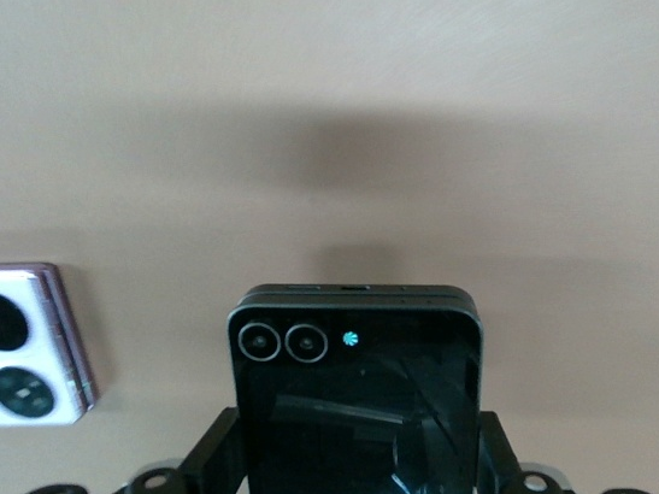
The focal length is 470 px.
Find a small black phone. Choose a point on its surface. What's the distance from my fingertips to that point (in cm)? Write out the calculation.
Where the fingertips would meet: pixel (359, 427), depth: about 16.4 cm
Small black phone: pixel (357, 377), depth: about 13.4 cm
Ahead = object depth - fingertip depth = 13.4 - 16.4 = -3.0 cm
Right of the fingertips: about 0.1 cm
Down from the fingertips: about -2.6 cm
Straight-line distance = sqrt(ahead^2 + right^2 + down^2) = sqrt((-3.0)^2 + 0.1^2 + (-2.6)^2) = 4.0 cm
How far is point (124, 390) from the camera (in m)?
0.242
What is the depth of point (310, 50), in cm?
18.0
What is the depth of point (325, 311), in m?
0.129
